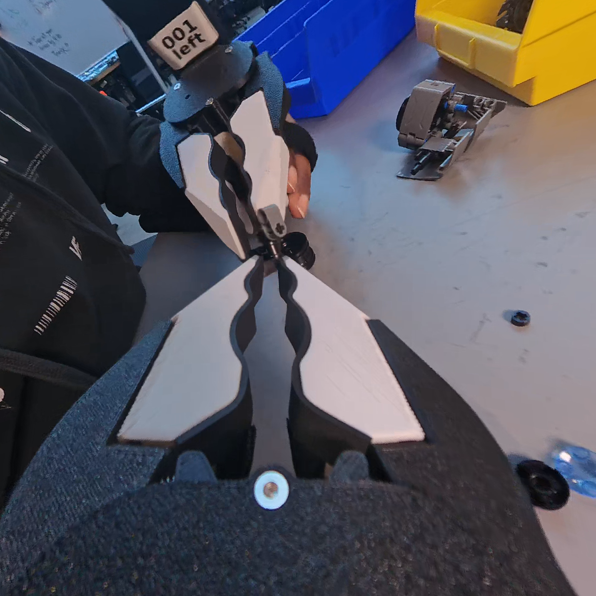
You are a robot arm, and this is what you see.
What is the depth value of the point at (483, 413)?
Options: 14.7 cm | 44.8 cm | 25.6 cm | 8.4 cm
14.7 cm
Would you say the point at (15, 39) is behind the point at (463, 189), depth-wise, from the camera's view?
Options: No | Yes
Yes
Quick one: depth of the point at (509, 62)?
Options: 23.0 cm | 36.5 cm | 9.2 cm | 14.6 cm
23.0 cm
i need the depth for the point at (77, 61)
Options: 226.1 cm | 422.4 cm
226.1 cm
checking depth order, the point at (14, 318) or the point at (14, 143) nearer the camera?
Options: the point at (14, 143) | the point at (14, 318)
the point at (14, 318)
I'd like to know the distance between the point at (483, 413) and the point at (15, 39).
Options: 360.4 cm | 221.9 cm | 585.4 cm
360.4 cm
